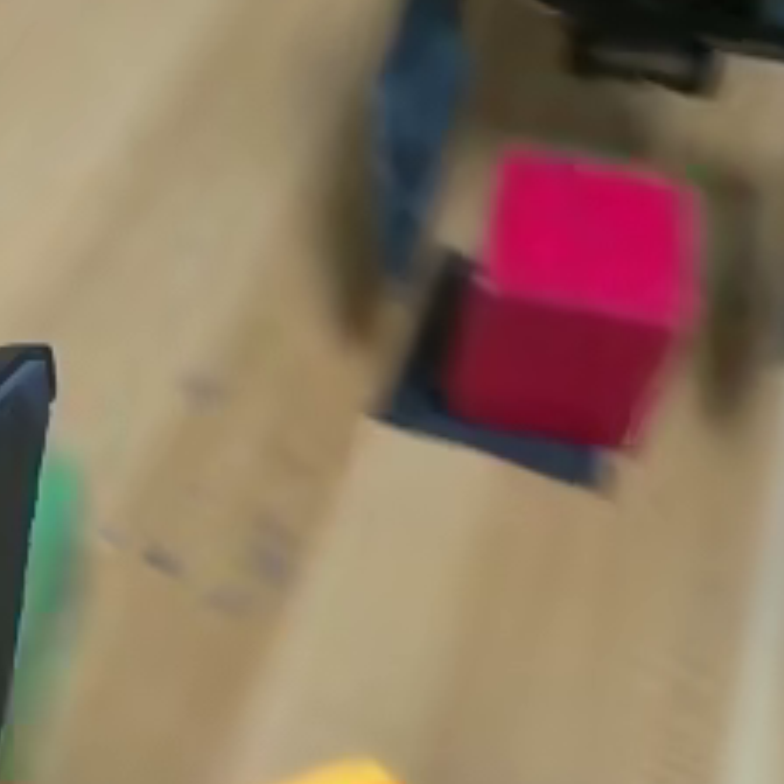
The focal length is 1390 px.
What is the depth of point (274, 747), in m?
0.229
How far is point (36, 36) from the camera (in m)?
0.352
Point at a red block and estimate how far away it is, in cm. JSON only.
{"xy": [579, 306], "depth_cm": 25.4}
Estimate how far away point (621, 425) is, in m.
0.273
